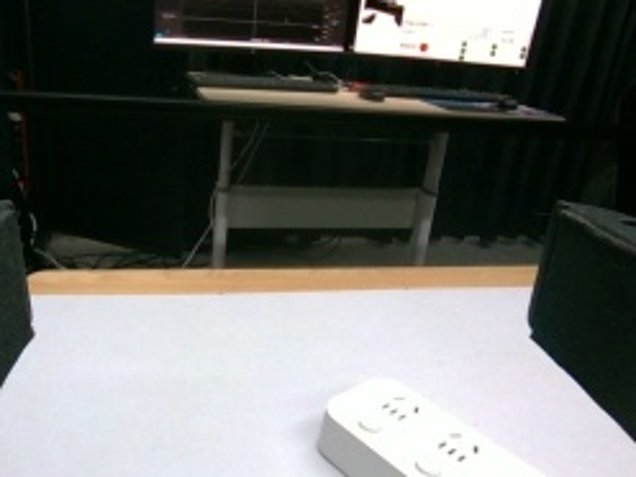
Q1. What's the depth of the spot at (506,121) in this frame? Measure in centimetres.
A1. 144.0 cm.

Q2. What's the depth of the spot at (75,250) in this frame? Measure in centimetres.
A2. 229.9 cm.

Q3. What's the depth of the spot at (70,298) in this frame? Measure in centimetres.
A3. 50.4 cm.

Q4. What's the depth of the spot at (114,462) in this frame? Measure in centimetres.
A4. 32.0 cm.

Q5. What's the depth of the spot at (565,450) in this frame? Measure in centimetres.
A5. 40.4 cm.

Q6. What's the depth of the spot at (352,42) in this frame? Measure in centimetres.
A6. 194.0 cm.

